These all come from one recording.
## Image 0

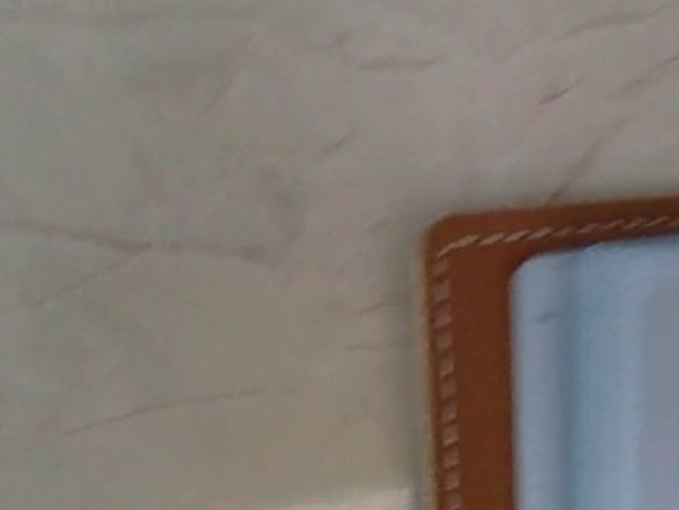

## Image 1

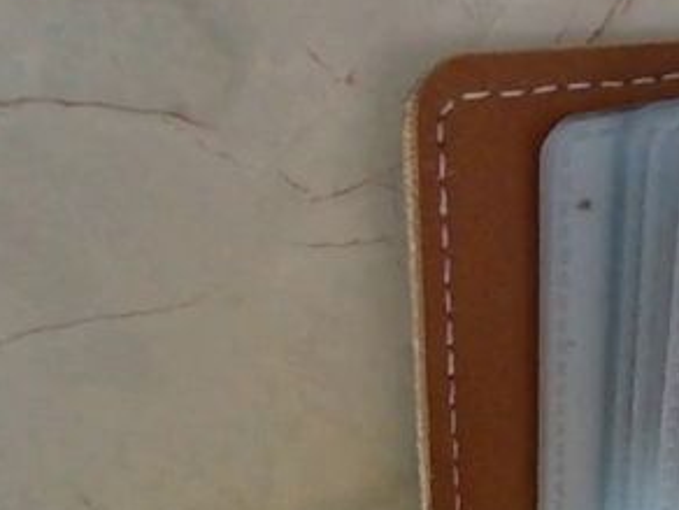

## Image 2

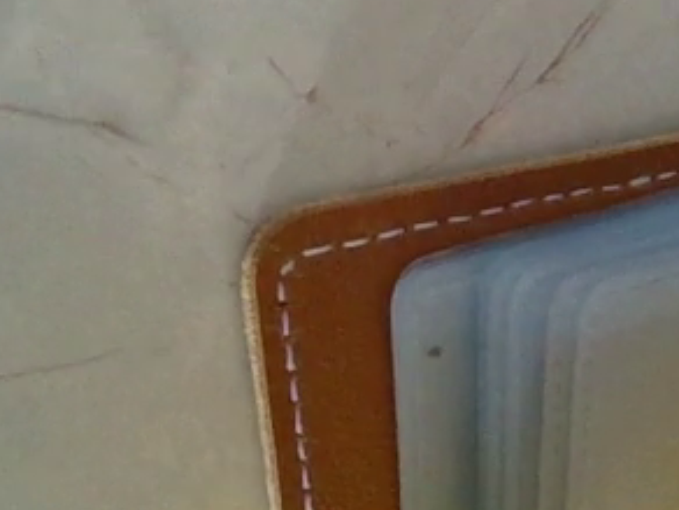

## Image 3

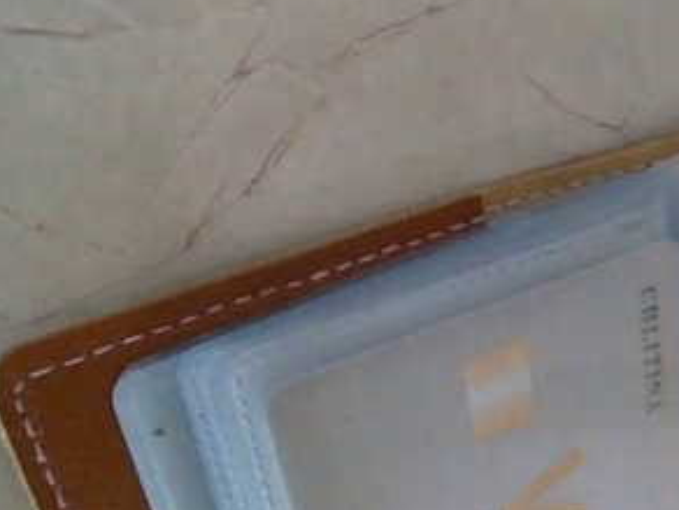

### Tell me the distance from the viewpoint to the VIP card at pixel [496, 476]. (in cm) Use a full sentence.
The picture puts the VIP card at pixel [496, 476] at a depth of 10.9 centimetres.

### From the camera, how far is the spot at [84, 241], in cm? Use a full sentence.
The distance from the camera to the spot at [84, 241] is 9.7 centimetres.

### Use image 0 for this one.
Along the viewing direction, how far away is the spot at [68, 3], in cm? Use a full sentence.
The z-distance from the camera to the spot at [68, 3] is 10.1 centimetres.

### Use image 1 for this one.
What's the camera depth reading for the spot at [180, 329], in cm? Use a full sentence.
In camera coordinates, the spot at [180, 329] has a depth of 8.4 centimetres.

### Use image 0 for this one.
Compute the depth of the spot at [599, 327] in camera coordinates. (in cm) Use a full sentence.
Measured from the camera, the spot at [599, 327] is 10.5 centimetres away.

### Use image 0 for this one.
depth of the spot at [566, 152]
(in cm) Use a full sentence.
Seen from the camera, the spot at [566, 152] lies at a depth of 11.0 centimetres.

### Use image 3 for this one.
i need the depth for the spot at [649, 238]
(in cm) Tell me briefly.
The spot at [649, 238] is at a depth of 10.9 centimetres.

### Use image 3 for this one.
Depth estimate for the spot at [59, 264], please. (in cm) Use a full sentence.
The camera's distance to the spot at [59, 264] comes out to 9.7 centimetres.

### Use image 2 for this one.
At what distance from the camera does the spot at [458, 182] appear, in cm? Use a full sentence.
Judging by eye, the spot at [458, 182] is 7.5 centimetres from the camera.

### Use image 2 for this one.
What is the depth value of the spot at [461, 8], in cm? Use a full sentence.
The spot at [461, 8] lies at roughly 7.2 centimetres from the camera.

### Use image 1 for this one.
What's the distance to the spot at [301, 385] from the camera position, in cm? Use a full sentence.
Relative to the camera, the spot at [301, 385] sits at a depth of 8.8 centimetres.

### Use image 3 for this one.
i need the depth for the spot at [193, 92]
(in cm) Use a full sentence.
Seen from the camera, the spot at [193, 92] lies at a depth of 9.7 centimetres.

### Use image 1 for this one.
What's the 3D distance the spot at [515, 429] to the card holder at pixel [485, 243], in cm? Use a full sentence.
As the crow flies, the spot at [515, 429] to the card holder at pixel [485, 243] is 1.9 centimetres.

